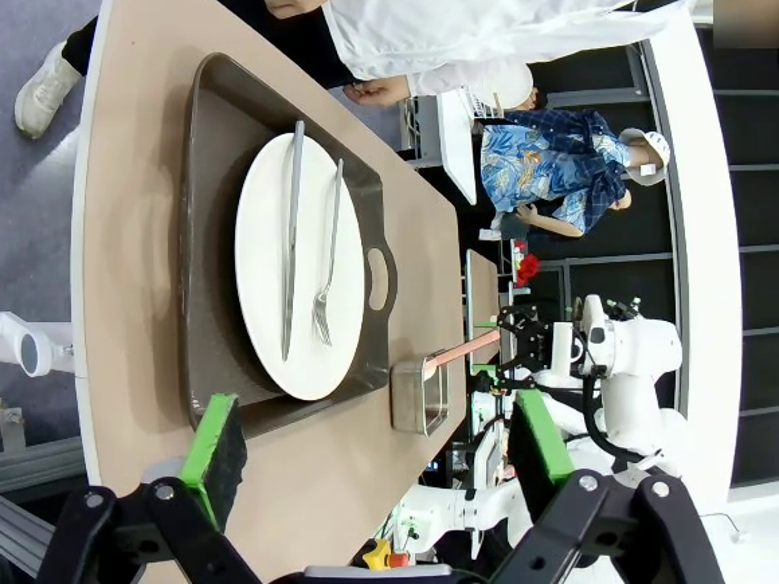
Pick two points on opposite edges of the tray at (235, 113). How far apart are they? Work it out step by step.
Real size ≈ 28.6 cm
Edges: (288, 102), (288, 423)
Size in the image = 423 − 102 = 321 px
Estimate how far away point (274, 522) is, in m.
0.40
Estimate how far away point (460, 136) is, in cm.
159.0
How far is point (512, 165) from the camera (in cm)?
203.3
